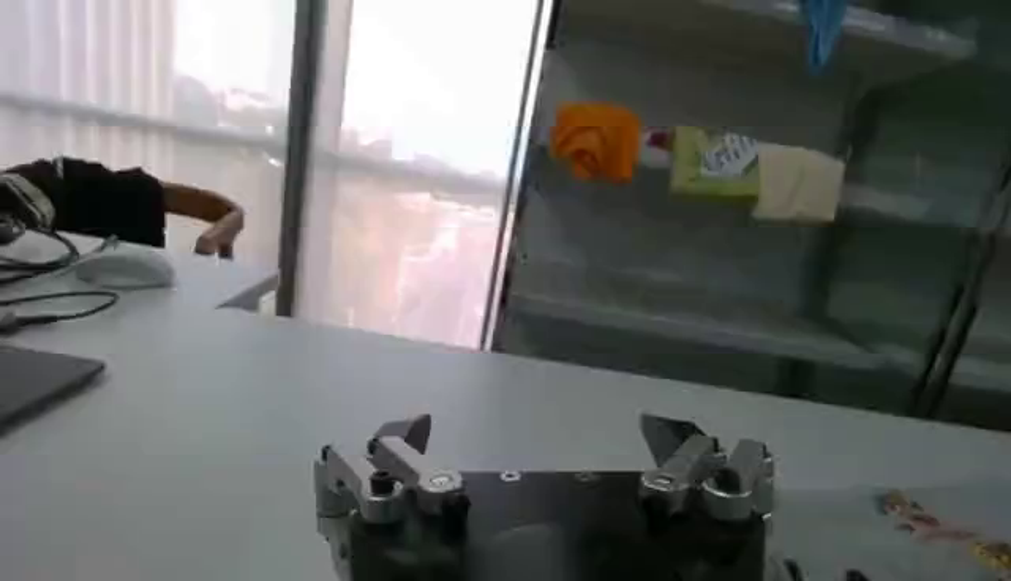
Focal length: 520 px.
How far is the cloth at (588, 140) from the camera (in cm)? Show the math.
True size ≈ 18.6 cm
Endpoints: (550, 138), (638, 144)
Size in the image = sqrt((638 - 550)^2 + (144 - 138)^2) = 88 px
Depth = focal length * true size / size in the image = 520 * 18.6 / 88 = 109.9 cm
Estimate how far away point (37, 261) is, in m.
0.62
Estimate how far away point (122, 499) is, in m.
0.30
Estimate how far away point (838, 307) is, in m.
1.48
